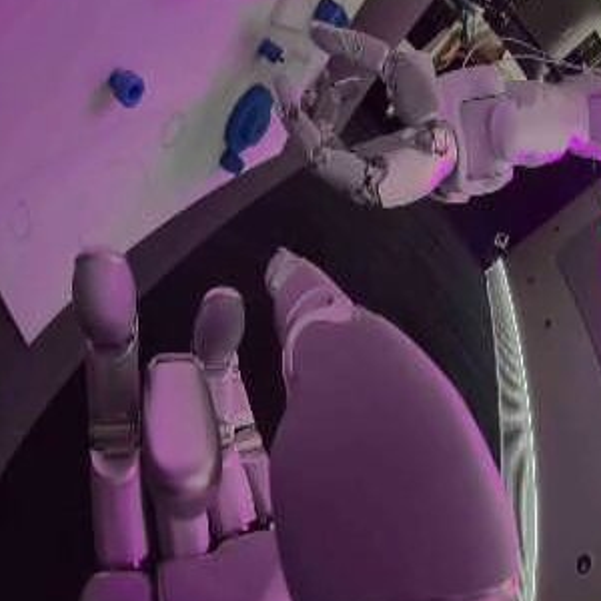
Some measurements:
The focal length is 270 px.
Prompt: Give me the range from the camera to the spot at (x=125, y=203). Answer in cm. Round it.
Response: ~18 centimeters

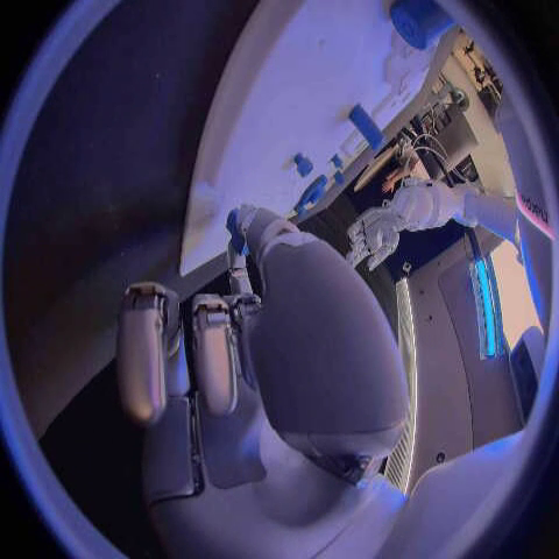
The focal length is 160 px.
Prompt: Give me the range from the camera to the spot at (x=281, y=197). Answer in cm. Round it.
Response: ~20 centimeters

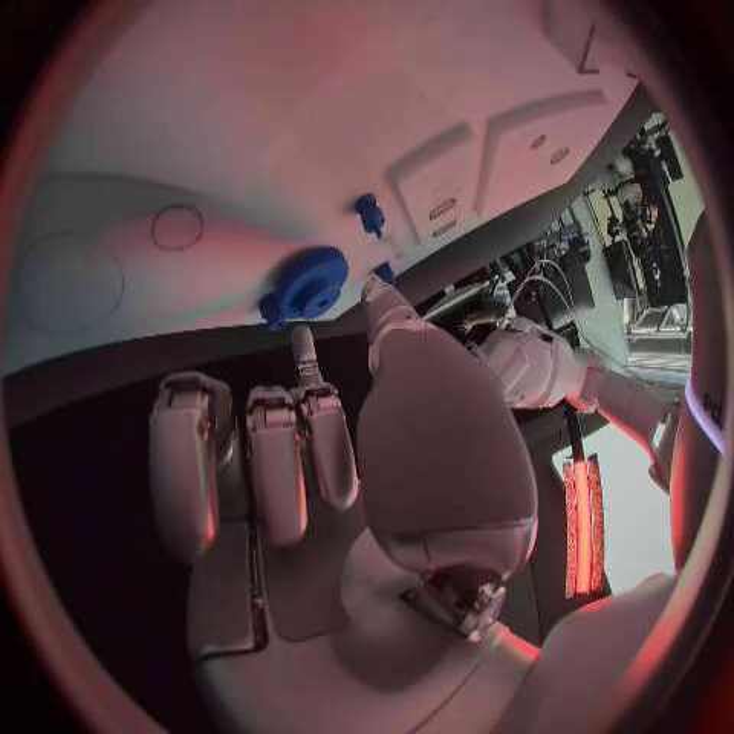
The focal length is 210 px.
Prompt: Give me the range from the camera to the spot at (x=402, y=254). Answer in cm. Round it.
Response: ~21 centimeters

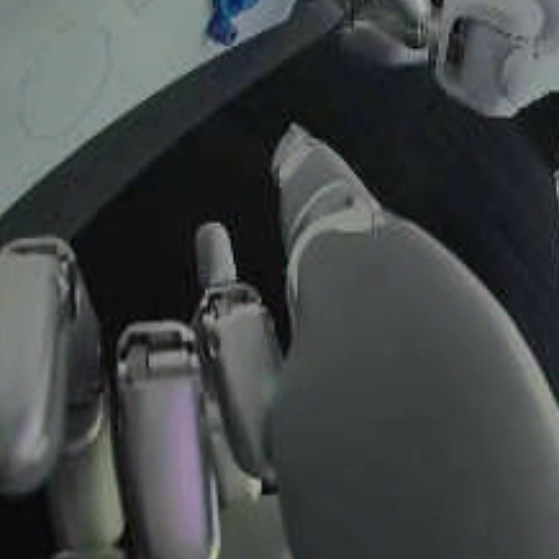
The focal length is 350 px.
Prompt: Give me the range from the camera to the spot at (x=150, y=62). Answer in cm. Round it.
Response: ~23 centimeters

